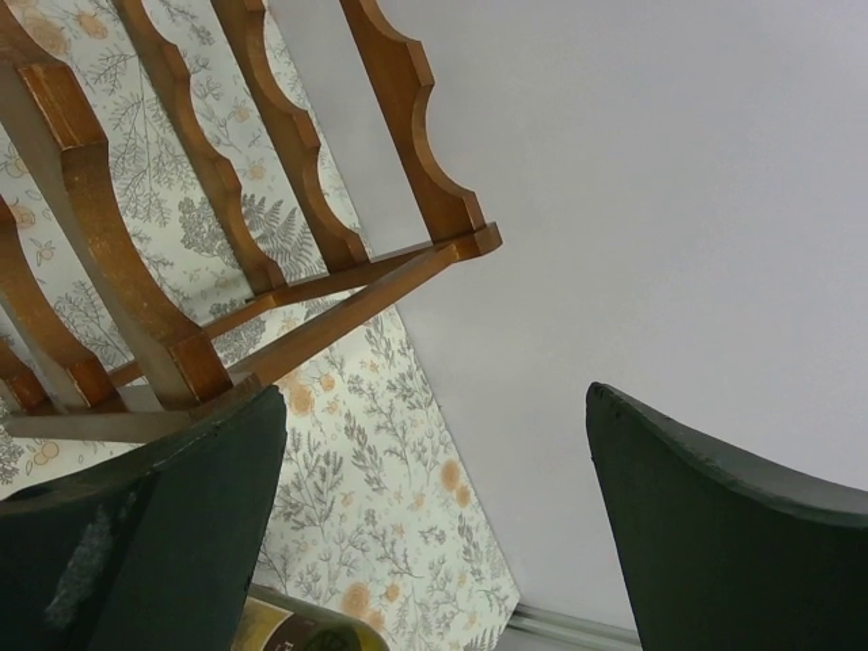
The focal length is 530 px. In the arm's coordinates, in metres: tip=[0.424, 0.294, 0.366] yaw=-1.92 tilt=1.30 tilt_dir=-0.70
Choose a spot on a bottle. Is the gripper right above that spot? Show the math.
Bottle: at (278, 623)
Going straight down, the gripper lands at: (46, 445)
Gap right in the picture ≈ 0.104 m
Gap up in the picture ≈ -0.111 m
Picture right, in the arm's axes = (cos(yaw), sin(yaw)) = (cos(-1.92), sin(-1.92)) = (-0.342, -0.940)
Picture up, in the arm's axes = (-sin(yaw), cos(yaw)) = (0.940, -0.342)
Move = gap right × picture right + gap up × picture up = 0.104 × (-0.342, -0.940) + (-0.111) × (0.940, -0.342) = (-0.140, -0.060) m
Target = tip + move = (0.424, 0.294) + (-0.140, -0.060) = (0.284, 0.234) m
Length of the move = √((-0.140)² + (-0.060)²) = 0.152 m
Lined up (within 0.02 m)? 0.152 ≥ 0.02, so no
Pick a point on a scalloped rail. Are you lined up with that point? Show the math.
Scalloped rail: at (290, 129)
Going straight down, the gripper lands at: (46, 445)
Gap right in the picture ≈ 0.078 m
Gap up in the picture ≈ 0.224 m
Picture right, in the arm's axes = (cos(yaw), sin(yaw)) = (cos(-1.92), sin(-1.92)) = (-0.342, -0.940)
Picture up, in the arm's axes = (-sin(yaw), cos(yaw)) = (0.940, -0.342)
Move = gap right × picture right + gap up × picture up = 0.078 × (-0.342, -0.940) + 0.224 × (0.940, -0.342) = (0.184, -0.150) m
Target = tip + move = (0.424, 0.294) + (0.184, -0.150) = (0.608, 0.144) m
Length of the move = √(0.184² + (-0.150)²) = 0.237 m
Lined up (within 0.02 m)? 0.237 ≥ 0.02, so no
